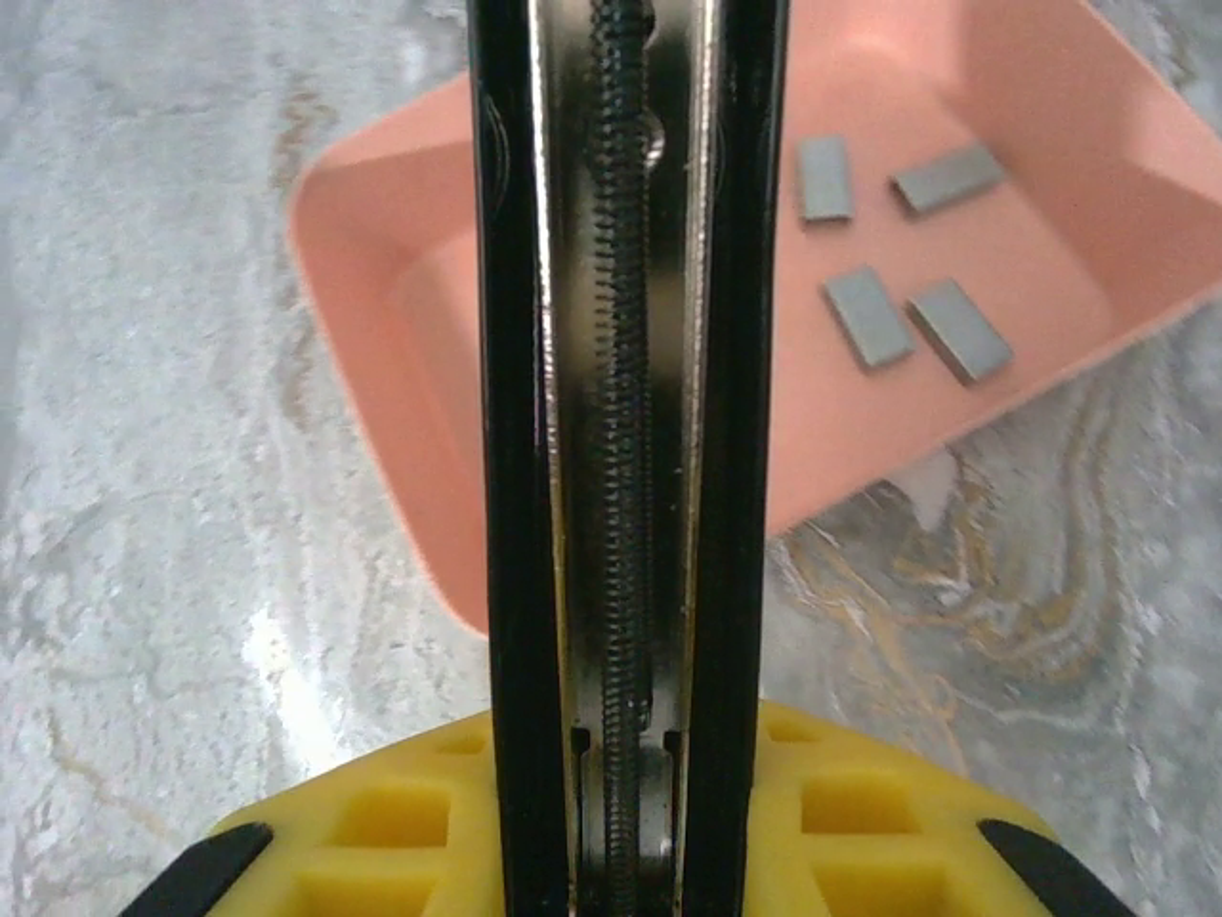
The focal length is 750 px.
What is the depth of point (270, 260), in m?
0.22
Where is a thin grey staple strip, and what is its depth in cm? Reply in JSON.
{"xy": [871, 323], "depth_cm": 18.7}
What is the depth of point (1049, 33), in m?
0.17
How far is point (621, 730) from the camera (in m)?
0.06
